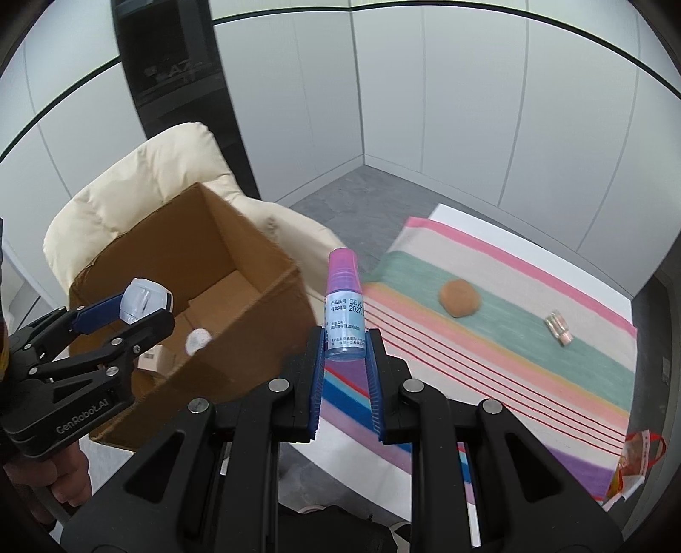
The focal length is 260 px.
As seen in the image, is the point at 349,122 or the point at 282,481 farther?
the point at 349,122

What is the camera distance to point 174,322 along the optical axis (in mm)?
147

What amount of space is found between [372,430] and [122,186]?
0.672 m

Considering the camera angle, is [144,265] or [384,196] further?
[384,196]

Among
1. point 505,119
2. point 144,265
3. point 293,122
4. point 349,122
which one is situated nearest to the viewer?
point 144,265

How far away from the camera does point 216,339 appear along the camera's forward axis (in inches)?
7.74

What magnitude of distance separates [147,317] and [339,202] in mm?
1303

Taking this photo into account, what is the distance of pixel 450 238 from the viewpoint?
0.476m

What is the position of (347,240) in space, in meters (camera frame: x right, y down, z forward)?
(0.028, -0.121, 1.174)

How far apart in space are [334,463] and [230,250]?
16.15 inches

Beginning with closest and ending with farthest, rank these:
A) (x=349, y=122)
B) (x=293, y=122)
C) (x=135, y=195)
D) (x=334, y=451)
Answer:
(x=334, y=451), (x=135, y=195), (x=293, y=122), (x=349, y=122)

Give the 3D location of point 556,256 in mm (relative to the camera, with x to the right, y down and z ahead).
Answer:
(454, -23, 415)

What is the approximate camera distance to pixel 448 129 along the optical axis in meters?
1.048

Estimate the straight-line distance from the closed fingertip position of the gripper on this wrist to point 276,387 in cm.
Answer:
6.0

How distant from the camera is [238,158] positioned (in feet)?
3.352

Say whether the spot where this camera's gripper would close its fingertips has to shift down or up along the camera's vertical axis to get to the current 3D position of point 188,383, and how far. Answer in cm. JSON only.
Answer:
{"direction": "down", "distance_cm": 6.9}

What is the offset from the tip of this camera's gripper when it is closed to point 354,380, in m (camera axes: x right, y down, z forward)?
(0.017, 0.112, 0.193)

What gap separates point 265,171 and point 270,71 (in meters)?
0.488

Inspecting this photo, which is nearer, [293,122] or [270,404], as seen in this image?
[270,404]

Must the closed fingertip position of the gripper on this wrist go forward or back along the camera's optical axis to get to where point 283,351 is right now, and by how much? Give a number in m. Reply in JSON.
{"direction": "forward", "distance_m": 0.175}

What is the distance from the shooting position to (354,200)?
1373mm

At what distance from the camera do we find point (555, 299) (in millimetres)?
353

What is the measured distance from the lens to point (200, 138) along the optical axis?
490mm

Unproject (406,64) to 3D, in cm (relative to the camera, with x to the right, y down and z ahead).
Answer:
(31.3, -97.3, 95.0)

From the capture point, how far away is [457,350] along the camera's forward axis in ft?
1.087

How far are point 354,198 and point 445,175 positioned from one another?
505 mm

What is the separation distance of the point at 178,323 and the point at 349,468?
40.5 cm
